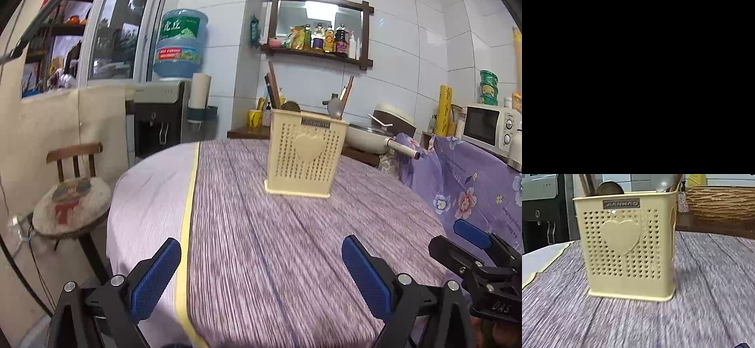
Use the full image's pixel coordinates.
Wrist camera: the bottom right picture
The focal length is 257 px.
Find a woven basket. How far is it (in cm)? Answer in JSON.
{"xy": [729, 201], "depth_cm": 83.7}
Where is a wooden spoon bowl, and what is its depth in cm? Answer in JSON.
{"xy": [608, 188], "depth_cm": 38.4}
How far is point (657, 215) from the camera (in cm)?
32.3
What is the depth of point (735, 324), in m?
0.293
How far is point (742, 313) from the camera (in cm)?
31.3
